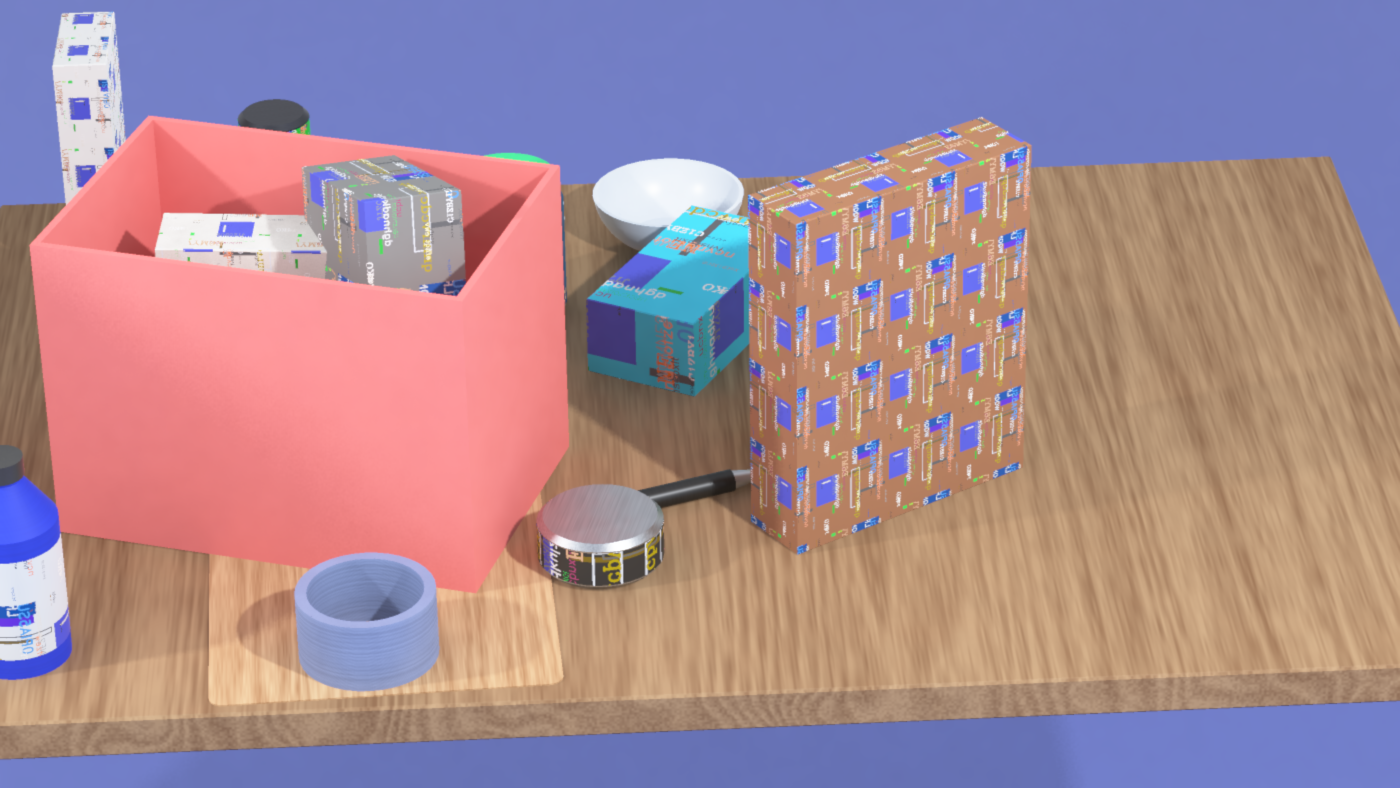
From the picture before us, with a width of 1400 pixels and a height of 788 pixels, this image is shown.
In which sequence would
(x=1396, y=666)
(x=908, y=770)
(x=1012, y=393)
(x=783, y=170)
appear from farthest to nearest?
(x=783, y=170) > (x=908, y=770) > (x=1012, y=393) > (x=1396, y=666)

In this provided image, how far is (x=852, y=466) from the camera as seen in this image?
2.885 metres

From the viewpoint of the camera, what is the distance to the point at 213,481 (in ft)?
9.411

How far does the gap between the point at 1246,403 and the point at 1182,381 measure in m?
0.054

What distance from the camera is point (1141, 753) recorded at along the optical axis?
4.239m

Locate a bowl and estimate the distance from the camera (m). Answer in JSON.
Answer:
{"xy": [661, 196], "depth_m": 3.317}

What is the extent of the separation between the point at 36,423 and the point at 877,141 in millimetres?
2494

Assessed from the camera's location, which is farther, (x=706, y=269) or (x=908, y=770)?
(x=908, y=770)

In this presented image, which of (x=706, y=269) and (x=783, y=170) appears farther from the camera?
(x=783, y=170)

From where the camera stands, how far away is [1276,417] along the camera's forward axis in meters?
3.040

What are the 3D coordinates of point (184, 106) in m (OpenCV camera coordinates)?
(-0.665, -0.371, 5.545)

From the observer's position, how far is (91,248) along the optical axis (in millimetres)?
2904

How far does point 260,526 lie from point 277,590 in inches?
1.87

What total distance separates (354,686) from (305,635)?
4.5 centimetres

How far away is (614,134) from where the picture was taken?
17.902 ft

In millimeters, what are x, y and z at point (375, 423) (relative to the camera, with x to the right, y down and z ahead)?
(-212, 19, 2808)

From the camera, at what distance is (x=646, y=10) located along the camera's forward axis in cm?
578.3

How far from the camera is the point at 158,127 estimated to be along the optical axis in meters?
2.980
